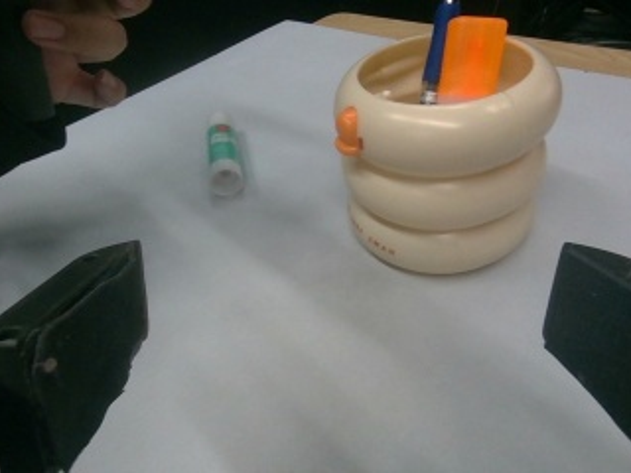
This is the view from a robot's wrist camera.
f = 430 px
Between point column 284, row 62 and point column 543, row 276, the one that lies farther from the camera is point column 284, row 62.
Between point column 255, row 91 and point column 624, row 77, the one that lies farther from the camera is point column 255, row 91.
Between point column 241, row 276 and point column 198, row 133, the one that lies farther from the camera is point column 198, row 133.
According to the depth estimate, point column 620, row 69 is 40 cm from the camera.
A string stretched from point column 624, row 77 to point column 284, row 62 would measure 33 cm.
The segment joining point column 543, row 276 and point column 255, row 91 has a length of 34 cm.
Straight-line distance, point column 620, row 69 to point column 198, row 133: 39 cm.
